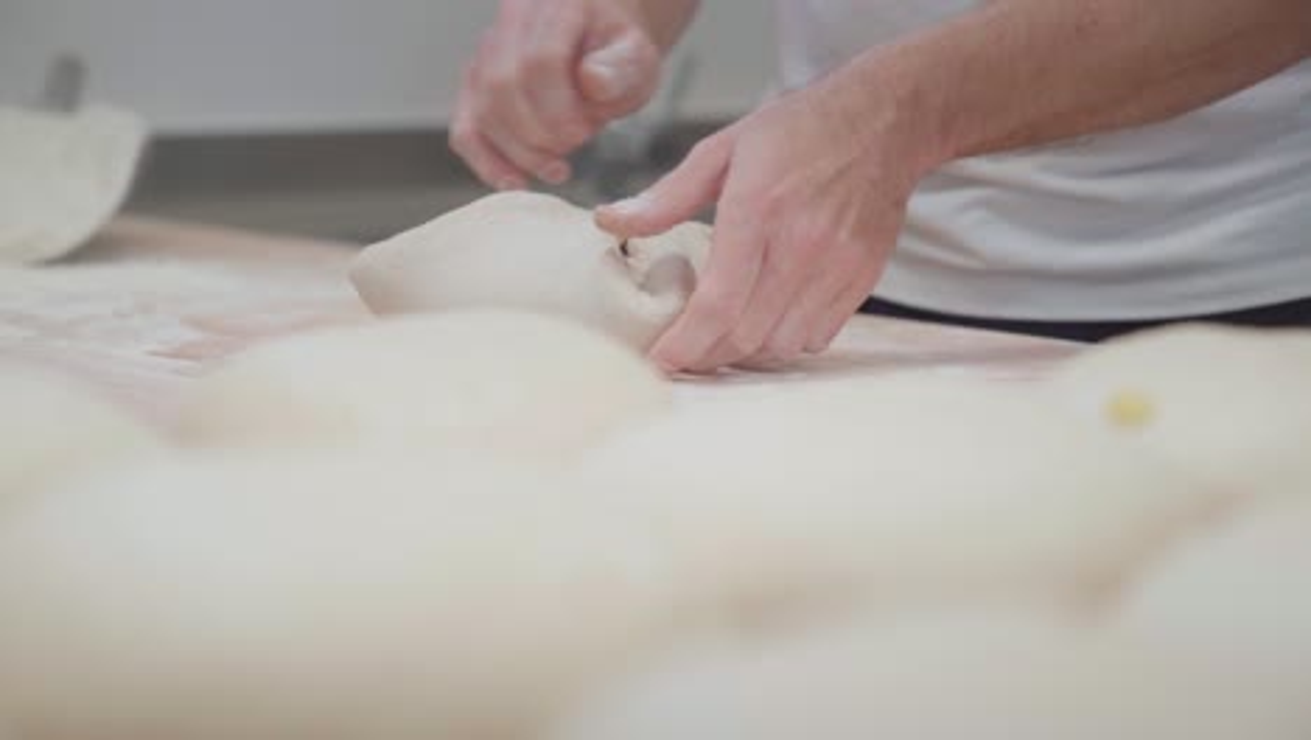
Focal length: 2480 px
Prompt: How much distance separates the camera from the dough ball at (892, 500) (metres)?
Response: 0.918 metres

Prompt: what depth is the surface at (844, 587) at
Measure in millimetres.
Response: 906 millimetres

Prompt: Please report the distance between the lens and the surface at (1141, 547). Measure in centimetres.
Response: 92.7 centimetres

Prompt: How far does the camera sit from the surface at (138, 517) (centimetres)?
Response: 88.4 centimetres

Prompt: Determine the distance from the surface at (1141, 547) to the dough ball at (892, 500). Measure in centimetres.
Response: 9.6 centimetres

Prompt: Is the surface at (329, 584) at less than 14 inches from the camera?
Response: no

